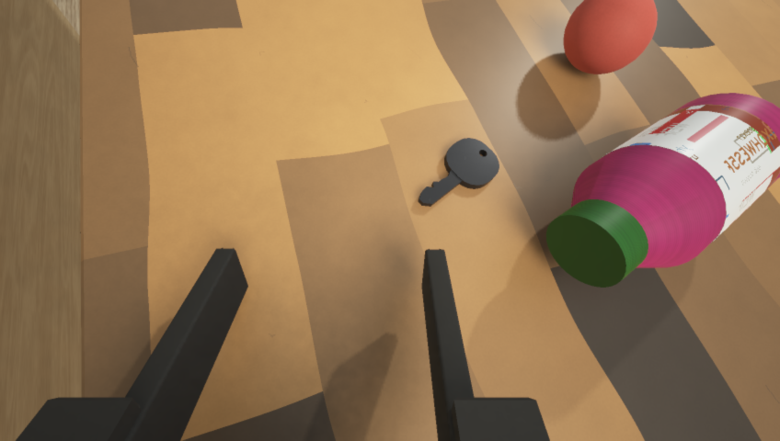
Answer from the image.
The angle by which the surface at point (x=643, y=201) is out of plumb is 58°.
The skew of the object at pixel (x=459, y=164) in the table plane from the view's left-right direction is 41°.
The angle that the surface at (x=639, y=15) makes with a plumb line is 56°.
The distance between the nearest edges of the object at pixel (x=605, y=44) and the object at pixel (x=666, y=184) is 1.4 inches.
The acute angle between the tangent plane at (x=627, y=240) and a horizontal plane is 13°.
